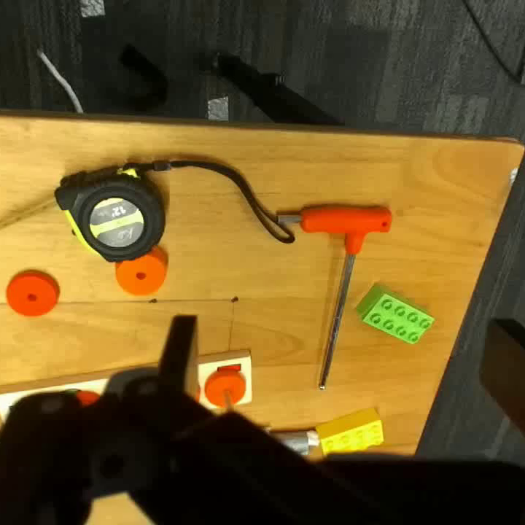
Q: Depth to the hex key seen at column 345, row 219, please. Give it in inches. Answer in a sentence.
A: The z-distance from the camera to the hex key seen at column 345, row 219 is 16.7 inches.
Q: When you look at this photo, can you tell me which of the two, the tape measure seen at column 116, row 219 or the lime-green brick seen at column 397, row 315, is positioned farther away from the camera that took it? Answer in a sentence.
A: Given the tape measure seen at column 116, row 219 and the lime-green brick seen at column 397, row 315, the farther one from the lens is the lime-green brick.
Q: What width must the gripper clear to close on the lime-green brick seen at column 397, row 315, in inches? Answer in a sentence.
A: In reality, the lime-green brick seen at column 397, row 315 is 1.5 inches wide.
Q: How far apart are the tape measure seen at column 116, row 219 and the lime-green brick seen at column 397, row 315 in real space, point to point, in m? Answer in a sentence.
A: Taking depth into account, the tape measure seen at column 116, row 219 and the lime-green brick seen at column 397, row 315 are 0.264 meters apart.
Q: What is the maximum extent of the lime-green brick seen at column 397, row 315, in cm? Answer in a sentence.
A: The overall length of the lime-green brick seen at column 397, row 315 works out to 6.8 centimeters.
